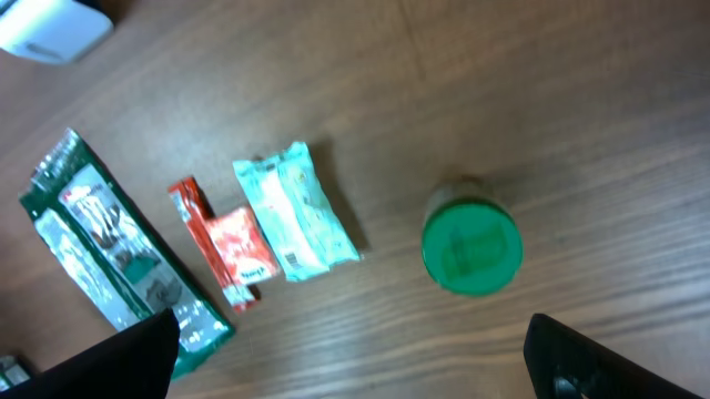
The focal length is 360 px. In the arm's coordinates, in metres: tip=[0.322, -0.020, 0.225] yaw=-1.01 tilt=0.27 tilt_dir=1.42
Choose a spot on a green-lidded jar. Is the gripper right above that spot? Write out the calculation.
Green-lidded jar: pixel (472, 239)
Going straight down, the gripper lands at: (408, 173)
Error right in the picture ≈ 0.048 m
Error up in the picture ≈ -0.027 m
Picture right, in the arm's axes = (cos(yaw), sin(yaw)) = (cos(-1.01), sin(-1.01)) = (0.532, -0.847)
Picture up, in the arm's axes = (-sin(yaw), cos(yaw)) = (0.847, 0.532)
Move = error right × picture right + error up × picture up = 0.048 × (0.532, -0.847) + (-0.027) × (0.847, 0.532) = (0.003, -0.055) m
Target = tip + move = (0.322, -0.020) + (0.003, -0.055) = (0.325, -0.075) m
Length of the move = √(0.003² + (-0.055)²) = 0.055 m
Lined up (within 0.02 m)? 0.055 ≥ 0.02, so no
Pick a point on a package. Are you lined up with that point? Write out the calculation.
Package: pixel (112, 253)
Going straight down, the gripper lands at: (408, 173)
Error right in the picture ≈ -0.328 m
Error up in the picture ≈ -0.105 m
Picture right, in the arm's axes = (cos(yaw), sin(yaw)) = (cos(-1.01), sin(-1.01)) = (0.532, -0.847)
Picture up, in the arm's axes = (-sin(yaw), cos(yaw)) = (0.847, 0.532)
Move = error right × picture right + error up × picture up = -0.328 × (0.532, -0.847) + (-0.105) × (0.847, 0.532) = (-0.263, 0.222) m
Target = tip + move = (0.322, -0.020) + (-0.263, 0.222) = (0.059, 0.202) m
Length of the move = √((-0.263)² + 0.222²) = 0.344 m
Lined up (within 0.02 m)? 0.344 ≥ 0.02, so no
